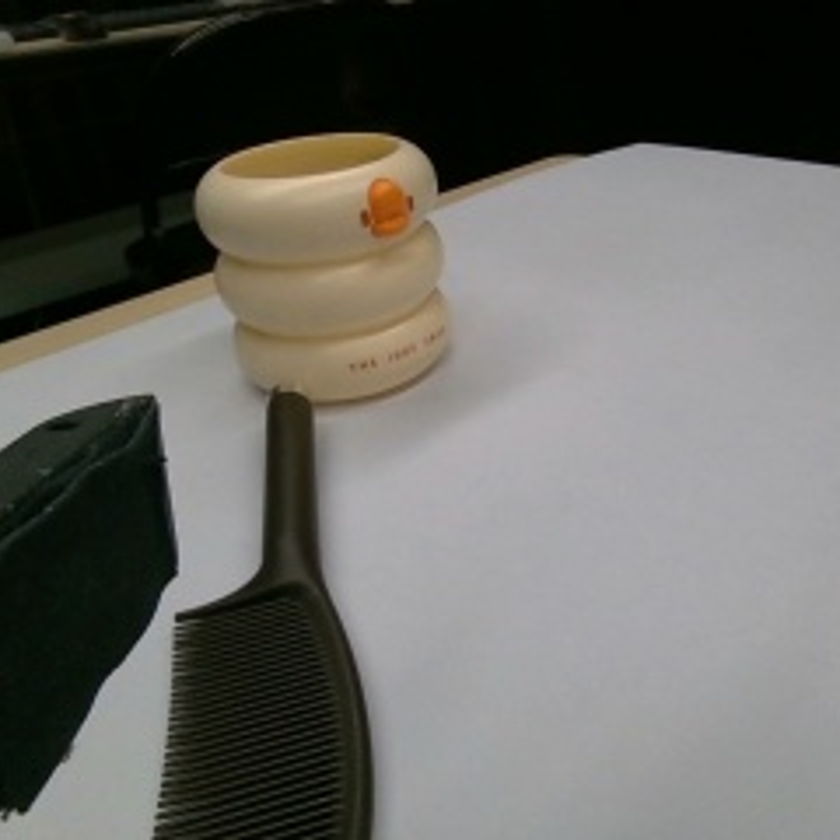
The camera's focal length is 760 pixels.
Straight-line distance, the cream ribbed holder at pixel 316,201 to the dark comb at pixel 264,778: 20.1 centimetres.
For the cream ribbed holder at pixel 316,201, the width is 9.9 centimetres.
The dark comb at pixel 264,778 has a depth from the camera of 18.1 centimetres.
From the viewpoint of this photo, the cream ribbed holder at pixel 316,201 is 28.9 centimetres away.
